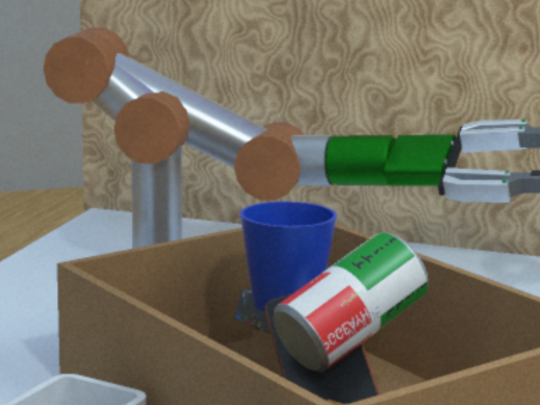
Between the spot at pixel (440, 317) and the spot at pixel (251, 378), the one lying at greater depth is the spot at pixel (440, 317).
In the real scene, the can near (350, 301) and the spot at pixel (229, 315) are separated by 1 ft, point to point.
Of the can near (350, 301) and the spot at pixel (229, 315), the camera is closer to the can near (350, 301).
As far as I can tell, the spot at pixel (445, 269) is 4 ft from the camera.
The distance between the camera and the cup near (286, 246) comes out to 4 ft.
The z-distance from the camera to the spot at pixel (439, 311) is 4 ft.
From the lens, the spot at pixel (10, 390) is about 4 ft away.
